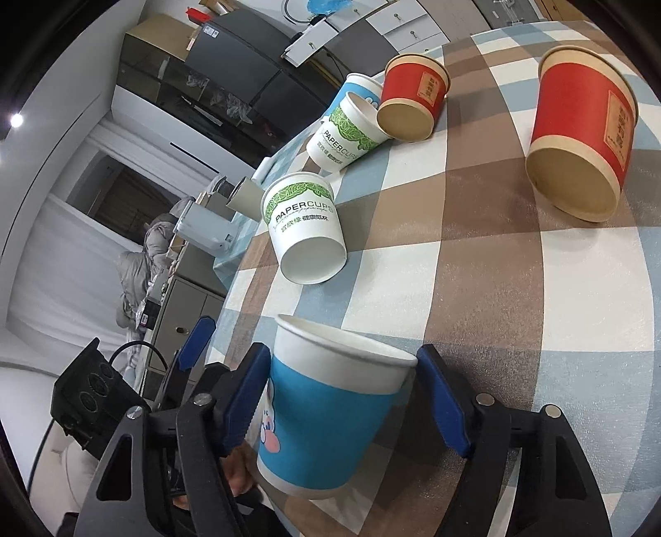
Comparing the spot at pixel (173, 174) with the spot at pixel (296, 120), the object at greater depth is the spot at pixel (173, 174).
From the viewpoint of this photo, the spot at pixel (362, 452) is 10.3 centimeters away.
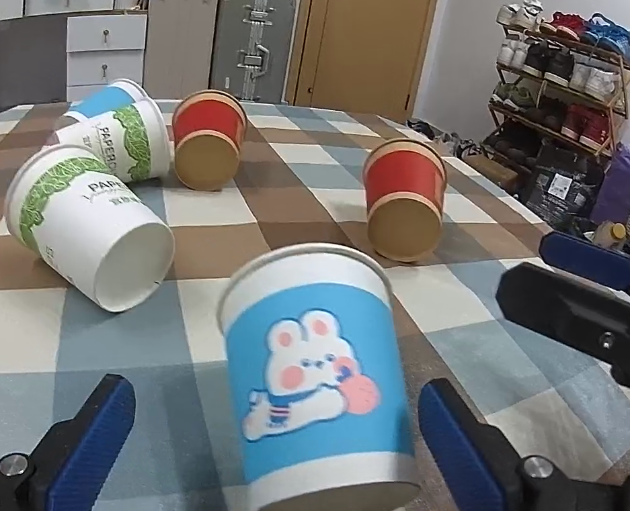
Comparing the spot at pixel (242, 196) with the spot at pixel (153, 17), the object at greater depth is the spot at pixel (153, 17).
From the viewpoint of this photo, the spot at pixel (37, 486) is 5.5 centimeters away.
